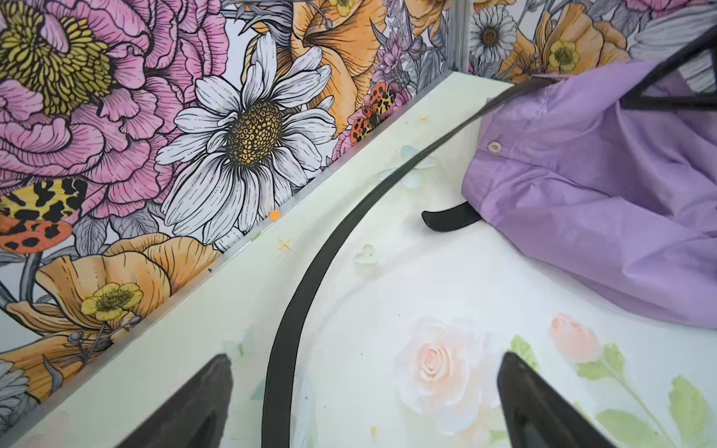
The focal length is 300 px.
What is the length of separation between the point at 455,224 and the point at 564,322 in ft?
0.56

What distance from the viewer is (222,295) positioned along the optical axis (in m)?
0.45

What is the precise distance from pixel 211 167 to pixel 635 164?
51.1 centimetres

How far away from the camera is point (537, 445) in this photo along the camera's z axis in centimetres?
8.6

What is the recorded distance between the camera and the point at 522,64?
678 mm

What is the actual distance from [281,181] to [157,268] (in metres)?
0.22

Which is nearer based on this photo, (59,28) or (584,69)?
(59,28)

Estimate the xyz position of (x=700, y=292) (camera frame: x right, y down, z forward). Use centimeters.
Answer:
(32.1, 6.0, 27.4)

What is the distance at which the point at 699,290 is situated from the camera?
0.27 meters

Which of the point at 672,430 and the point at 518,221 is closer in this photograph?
the point at 672,430

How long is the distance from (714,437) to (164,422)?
42.2cm

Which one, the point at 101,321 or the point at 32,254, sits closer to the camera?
the point at 32,254

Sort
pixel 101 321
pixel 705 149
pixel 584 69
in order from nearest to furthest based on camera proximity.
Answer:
pixel 705 149
pixel 101 321
pixel 584 69

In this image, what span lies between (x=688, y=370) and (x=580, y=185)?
0.633ft

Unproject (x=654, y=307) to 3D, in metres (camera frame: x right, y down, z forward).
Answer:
(0.305, 0.079, 0.303)

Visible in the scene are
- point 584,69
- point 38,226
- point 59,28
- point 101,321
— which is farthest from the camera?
point 584,69

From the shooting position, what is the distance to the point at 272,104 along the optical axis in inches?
18.14

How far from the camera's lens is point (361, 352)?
1.199 feet

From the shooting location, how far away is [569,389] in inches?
11.91

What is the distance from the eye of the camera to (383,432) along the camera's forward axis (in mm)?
314

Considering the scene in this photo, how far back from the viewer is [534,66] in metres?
0.66

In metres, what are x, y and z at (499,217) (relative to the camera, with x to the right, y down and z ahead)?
(0.197, -0.010, 0.410)

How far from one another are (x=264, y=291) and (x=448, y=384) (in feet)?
0.87
